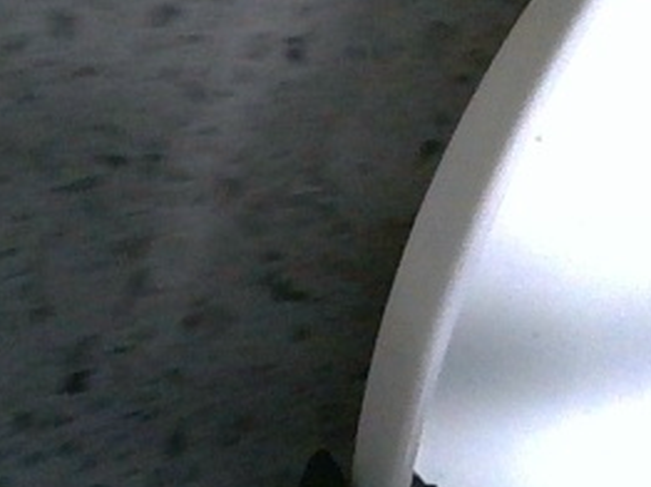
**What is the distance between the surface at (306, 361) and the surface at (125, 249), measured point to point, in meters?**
~0.023 meters

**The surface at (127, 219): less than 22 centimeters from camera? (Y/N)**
Y

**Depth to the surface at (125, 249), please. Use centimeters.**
~9.2 centimeters

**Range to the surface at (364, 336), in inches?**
~4.2 inches

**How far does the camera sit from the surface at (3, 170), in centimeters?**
~8.5 centimeters

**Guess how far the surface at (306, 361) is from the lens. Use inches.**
~4.1 inches

